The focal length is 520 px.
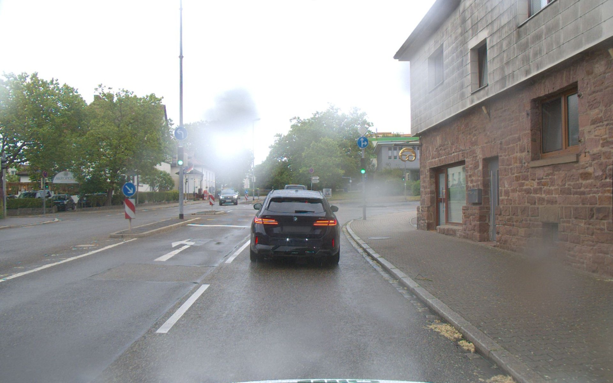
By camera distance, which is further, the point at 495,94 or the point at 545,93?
the point at 495,94

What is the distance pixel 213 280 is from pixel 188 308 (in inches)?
83.8

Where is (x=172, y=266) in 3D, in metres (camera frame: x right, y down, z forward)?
(-2.73, 1.45, 10.14)

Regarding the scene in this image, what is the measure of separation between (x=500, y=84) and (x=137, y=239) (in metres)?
10.7

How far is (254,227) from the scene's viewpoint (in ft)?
32.4

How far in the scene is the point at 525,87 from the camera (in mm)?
10960

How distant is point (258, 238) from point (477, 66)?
287 inches

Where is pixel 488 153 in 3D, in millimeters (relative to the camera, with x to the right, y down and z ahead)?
(4436, -822, 12944)

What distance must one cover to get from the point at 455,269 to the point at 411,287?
146cm

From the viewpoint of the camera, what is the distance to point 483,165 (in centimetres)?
1316

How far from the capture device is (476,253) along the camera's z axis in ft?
37.4

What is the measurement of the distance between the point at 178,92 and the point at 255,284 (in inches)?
651

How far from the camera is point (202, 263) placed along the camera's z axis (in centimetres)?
1056

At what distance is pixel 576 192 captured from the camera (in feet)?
29.9

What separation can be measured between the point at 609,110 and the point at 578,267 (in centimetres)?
254

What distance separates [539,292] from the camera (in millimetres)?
7155

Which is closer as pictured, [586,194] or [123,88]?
[586,194]

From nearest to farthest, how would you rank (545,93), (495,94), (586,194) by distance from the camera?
(586,194)
(545,93)
(495,94)

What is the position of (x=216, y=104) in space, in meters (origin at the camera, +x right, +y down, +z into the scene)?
(-4.34, -3.67, 23.65)

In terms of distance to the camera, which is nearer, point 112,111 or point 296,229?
point 296,229

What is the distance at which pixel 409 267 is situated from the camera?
388 inches

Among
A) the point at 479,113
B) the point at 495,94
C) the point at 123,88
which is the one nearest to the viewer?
the point at 495,94

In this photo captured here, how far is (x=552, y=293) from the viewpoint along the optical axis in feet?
23.3
